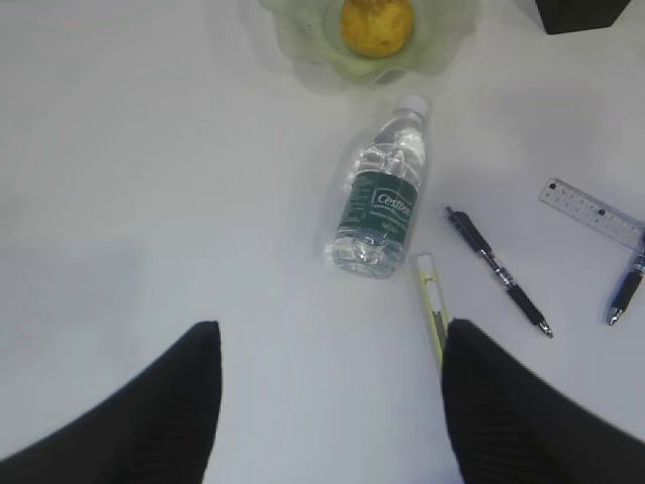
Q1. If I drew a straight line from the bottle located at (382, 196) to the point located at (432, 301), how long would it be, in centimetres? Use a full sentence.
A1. The straight-line distance between the bottle located at (382, 196) and the point located at (432, 301) is 10.9 cm.

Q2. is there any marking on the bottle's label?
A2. yes, it has white lettering on a dark green background.

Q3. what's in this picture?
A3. a clear water bottle lies on a white surface with pens, a ruler, a thin yellow and white item, a black object and a pale green dish holding something round and yellow, with two dark gripper fingers at the bottom.

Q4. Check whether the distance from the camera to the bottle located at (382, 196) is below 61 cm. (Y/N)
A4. Y

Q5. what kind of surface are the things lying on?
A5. they're on a plain, smooth white surface.

